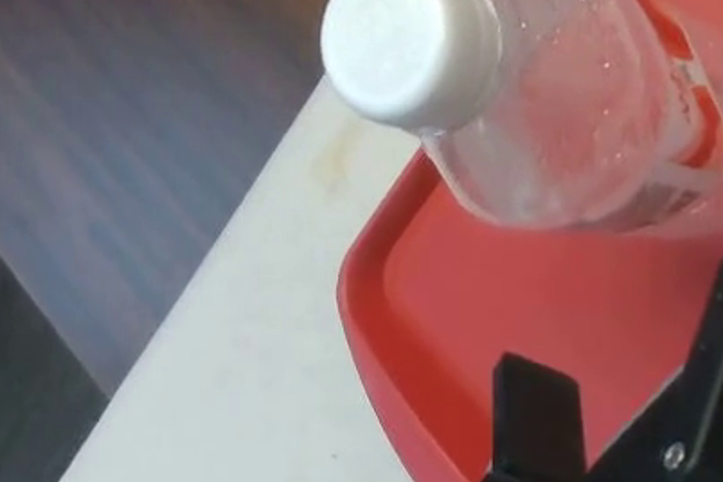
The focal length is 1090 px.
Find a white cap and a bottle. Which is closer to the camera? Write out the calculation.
White cap: pixel (410, 31), depth: about 21.1 cm
Bottle: pixel (571, 103), depth: about 24.5 cm
Depths: 21.1 < 24.5
Closer to the camera: white cap
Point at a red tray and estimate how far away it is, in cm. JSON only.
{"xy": [441, 292], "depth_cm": 48.4}
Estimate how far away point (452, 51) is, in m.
0.21
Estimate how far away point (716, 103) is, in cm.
31.0
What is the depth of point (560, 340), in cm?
45.9
